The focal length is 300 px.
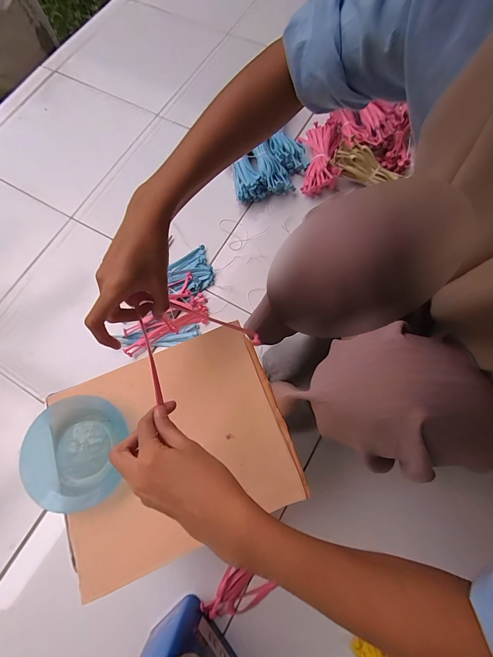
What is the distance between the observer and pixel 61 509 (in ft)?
1.116

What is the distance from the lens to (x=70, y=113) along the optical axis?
2.956 feet

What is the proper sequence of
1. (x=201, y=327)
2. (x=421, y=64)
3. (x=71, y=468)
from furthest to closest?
(x=201, y=327), (x=71, y=468), (x=421, y=64)

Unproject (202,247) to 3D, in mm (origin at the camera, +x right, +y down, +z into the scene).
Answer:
(-105, -193, 707)

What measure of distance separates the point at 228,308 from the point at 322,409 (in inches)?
17.84

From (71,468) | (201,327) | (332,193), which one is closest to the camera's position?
(71,468)

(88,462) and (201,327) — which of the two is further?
(201,327)

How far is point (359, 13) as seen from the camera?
219 millimetres

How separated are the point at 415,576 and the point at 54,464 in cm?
38.4

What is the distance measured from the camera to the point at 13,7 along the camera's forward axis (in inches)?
36.79

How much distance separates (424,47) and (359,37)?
52 mm

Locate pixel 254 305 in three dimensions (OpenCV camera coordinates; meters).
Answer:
(0.018, -0.053, 0.686)

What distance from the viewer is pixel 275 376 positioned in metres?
0.609

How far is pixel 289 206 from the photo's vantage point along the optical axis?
736 millimetres

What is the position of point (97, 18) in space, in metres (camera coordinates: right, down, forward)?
(-0.452, -0.940, 0.906)

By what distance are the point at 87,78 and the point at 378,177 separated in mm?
1061

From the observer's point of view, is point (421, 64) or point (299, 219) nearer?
point (421, 64)

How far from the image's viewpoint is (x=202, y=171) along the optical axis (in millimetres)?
285

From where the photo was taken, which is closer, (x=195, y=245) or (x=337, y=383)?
(x=337, y=383)

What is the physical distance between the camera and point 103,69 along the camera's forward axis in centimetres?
105.6

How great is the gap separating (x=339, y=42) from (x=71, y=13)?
1.703m

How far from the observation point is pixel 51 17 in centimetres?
123.9

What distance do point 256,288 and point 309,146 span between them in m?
0.401
